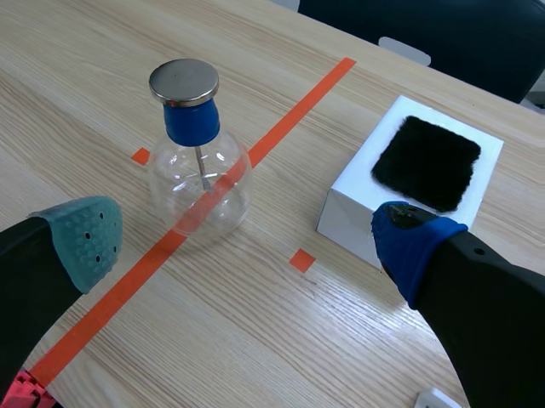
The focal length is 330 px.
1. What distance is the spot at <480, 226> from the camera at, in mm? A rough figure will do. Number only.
362
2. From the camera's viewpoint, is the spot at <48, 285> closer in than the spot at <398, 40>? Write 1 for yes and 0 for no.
1
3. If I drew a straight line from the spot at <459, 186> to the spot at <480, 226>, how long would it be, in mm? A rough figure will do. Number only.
112
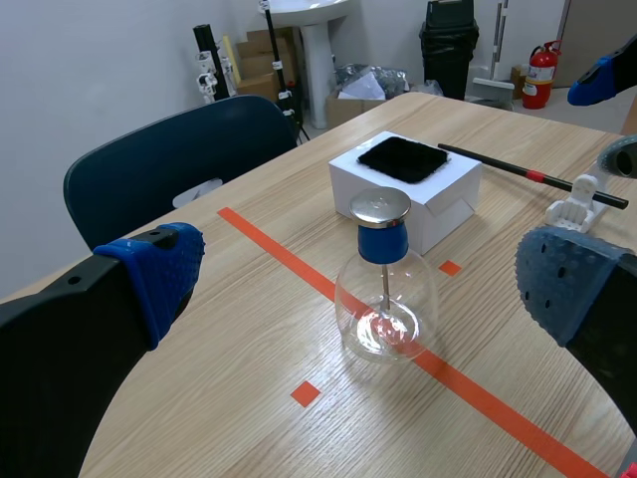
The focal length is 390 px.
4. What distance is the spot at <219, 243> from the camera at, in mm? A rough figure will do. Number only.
538
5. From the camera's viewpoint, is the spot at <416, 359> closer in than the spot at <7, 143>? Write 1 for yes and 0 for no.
1
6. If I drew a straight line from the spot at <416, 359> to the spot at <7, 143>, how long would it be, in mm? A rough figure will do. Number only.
1412
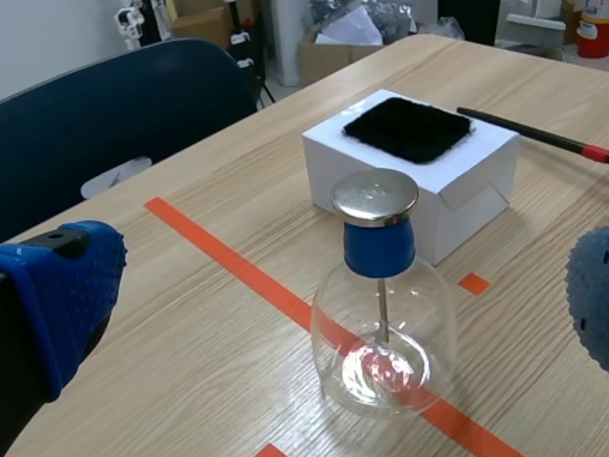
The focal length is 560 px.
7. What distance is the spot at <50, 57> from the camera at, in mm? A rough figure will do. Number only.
1660
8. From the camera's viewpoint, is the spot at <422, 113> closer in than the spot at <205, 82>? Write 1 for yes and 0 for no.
1
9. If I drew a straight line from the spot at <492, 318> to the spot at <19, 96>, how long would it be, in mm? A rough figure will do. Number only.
608
